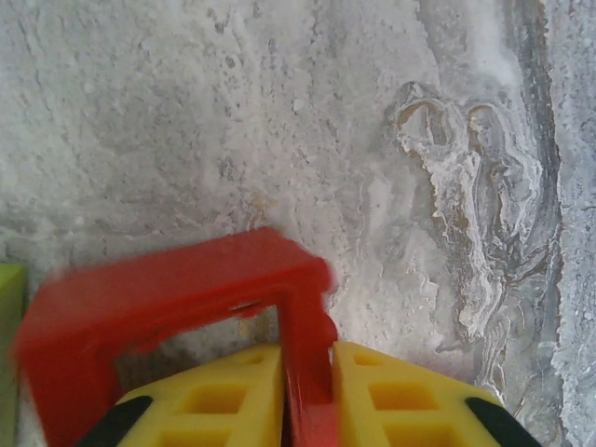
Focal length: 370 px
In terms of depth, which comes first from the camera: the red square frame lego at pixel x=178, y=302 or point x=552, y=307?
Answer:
the red square frame lego at pixel x=178, y=302
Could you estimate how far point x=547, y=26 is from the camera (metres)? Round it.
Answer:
roughly 0.12 m
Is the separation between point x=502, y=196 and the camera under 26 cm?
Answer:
yes
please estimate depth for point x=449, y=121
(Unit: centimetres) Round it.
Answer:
roughly 12 cm
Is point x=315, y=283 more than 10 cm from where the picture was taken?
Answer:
no
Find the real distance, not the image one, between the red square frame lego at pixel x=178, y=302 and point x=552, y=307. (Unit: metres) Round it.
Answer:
roughly 0.16 m
